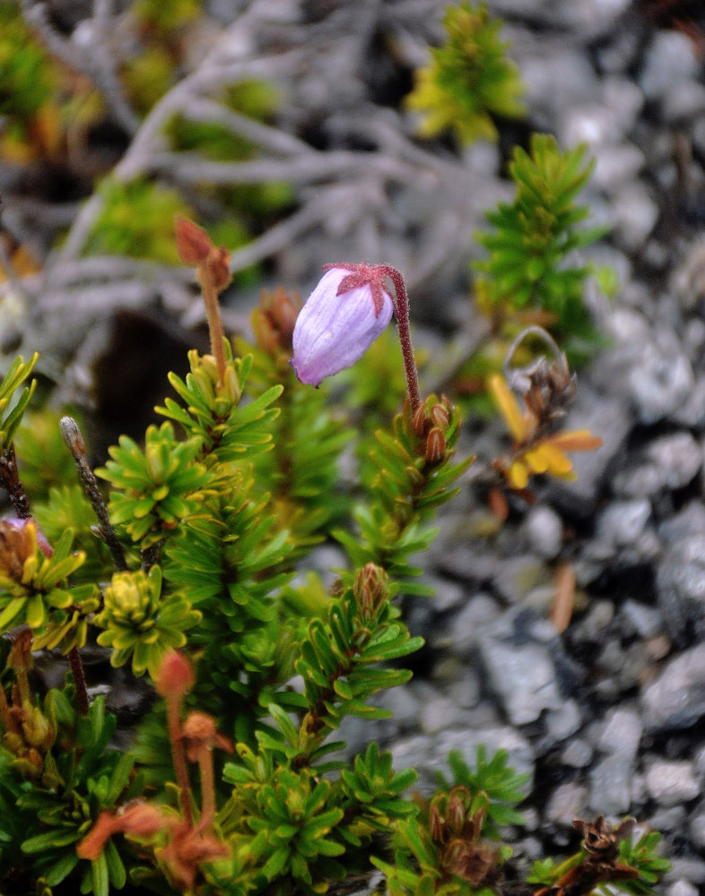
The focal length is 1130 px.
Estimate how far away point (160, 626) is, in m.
0.082
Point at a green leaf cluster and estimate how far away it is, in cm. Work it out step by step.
Position in the image: (541, 242)
Opposite edges: (543, 134), (568, 349)
Apparent size = √((568 - 543)² + (349 - 134)²) = 216 px
True size ≈ 2.2 cm
Depth = focal length · true size / apparent size = 1130 · 2.2 / 216 = 11.5 cm
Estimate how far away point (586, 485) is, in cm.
11.2
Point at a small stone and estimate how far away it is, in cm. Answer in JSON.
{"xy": [520, 669], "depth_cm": 10.1}
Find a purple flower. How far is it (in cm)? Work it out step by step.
Position in the image: (340, 321)
Opposite edges: (300, 381), (378, 266)
Apparent size = √((378 - 300)² + (381 - 266)²) = 139 px
True size ≈ 1.1 cm
Depth = focal length · true size / apparent size = 1130 · 1.1 / 139 = 8.9 cm
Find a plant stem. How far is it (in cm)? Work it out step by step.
Position in the image: (91, 490)
Opposite edges: (65, 417), (122, 571)
Apparent size = √((122 - 65)² + (571 - 417)²) = 164 px
True size ≈ 1.2 cm
Depth = focal length · true size / apparent size = 1130 · 1.2 / 164 = 8.3 cm
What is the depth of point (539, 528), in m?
0.111
